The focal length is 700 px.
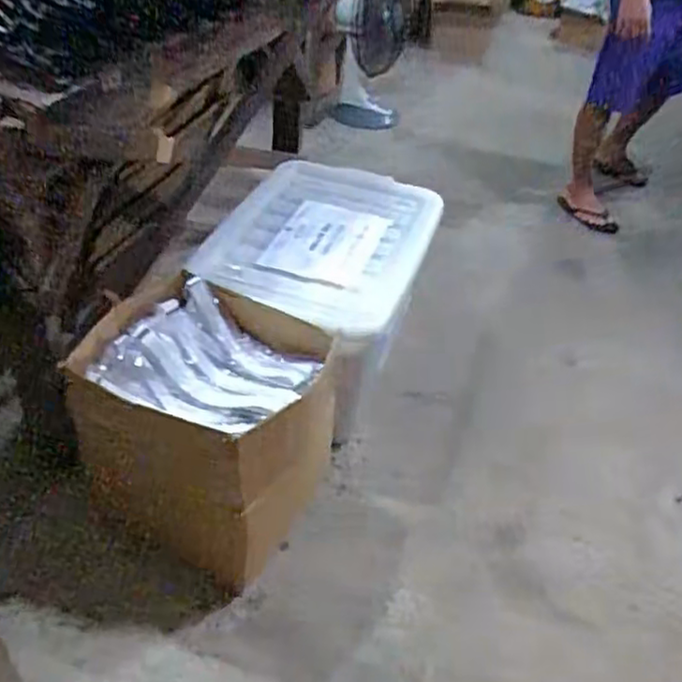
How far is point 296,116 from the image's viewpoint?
8.754 feet

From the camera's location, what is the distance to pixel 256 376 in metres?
1.231

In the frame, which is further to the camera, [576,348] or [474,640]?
[576,348]

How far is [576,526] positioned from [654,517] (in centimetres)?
17.0

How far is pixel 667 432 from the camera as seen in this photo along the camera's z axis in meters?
1.746

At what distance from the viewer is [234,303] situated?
128.8 cm

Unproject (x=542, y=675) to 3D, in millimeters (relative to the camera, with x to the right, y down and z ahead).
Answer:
(346, 573, 1202)

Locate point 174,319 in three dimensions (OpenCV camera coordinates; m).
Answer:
(-0.289, -0.037, 1.222)

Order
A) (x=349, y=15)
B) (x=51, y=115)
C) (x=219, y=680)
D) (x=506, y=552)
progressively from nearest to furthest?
(x=51, y=115)
(x=219, y=680)
(x=506, y=552)
(x=349, y=15)

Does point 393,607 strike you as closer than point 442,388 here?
Yes

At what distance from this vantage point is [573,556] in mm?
1373

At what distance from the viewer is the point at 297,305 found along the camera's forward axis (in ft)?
4.281

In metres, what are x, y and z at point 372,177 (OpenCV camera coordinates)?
(0.070, -0.366, 1.571)

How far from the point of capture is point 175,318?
1.223m

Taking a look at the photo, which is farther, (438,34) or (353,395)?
(438,34)

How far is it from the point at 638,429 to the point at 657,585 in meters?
0.547

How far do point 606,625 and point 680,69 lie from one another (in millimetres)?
1767

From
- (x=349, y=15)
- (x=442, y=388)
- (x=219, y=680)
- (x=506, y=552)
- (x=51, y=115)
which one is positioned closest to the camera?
(x=51, y=115)

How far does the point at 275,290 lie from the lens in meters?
1.338

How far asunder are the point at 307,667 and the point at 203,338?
1.933ft

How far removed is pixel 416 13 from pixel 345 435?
5.075ft

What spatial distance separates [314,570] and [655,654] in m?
0.608

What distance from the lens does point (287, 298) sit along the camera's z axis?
4.334 ft
